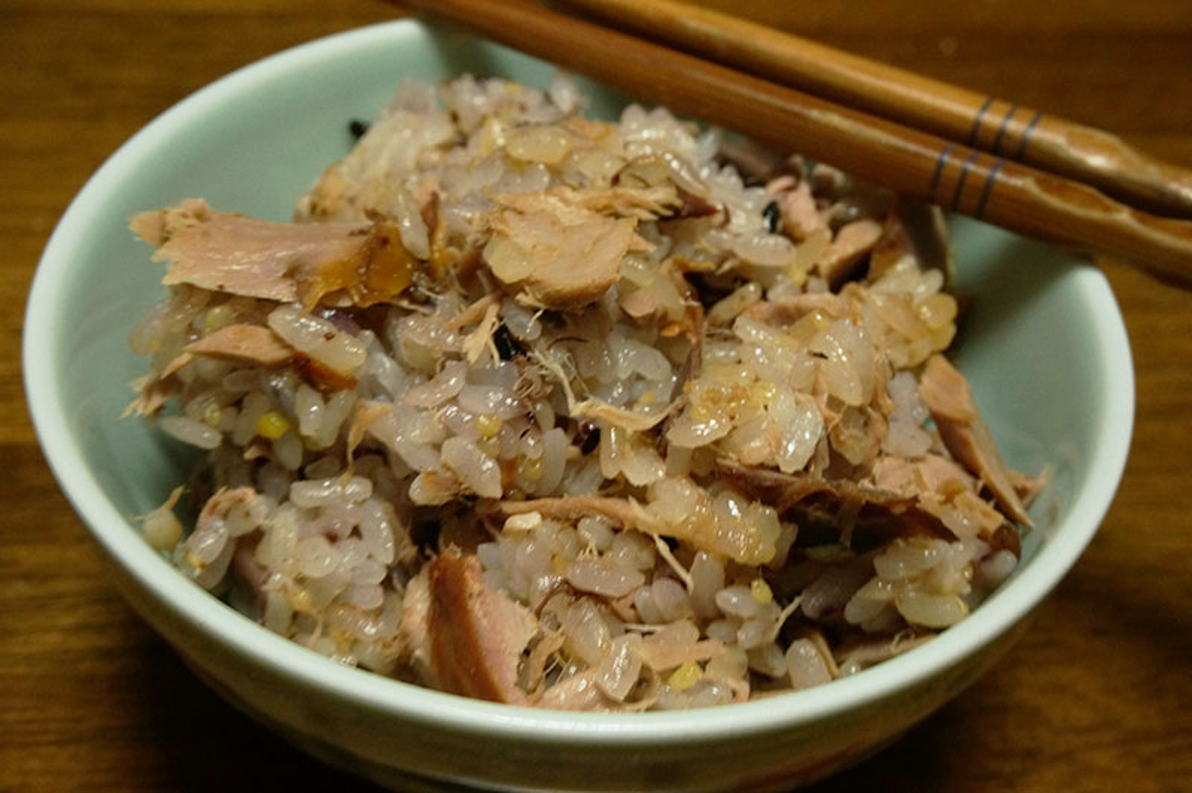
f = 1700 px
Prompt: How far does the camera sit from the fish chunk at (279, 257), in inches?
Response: 7.5 inches.

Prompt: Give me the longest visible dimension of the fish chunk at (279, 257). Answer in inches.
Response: 1.3 inches.

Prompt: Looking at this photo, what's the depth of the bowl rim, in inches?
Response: 6.2 inches.

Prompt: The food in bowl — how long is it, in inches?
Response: 4.0 inches.

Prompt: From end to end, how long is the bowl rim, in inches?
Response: 3.9 inches.

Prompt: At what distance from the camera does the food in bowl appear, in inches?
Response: 7.3 inches.

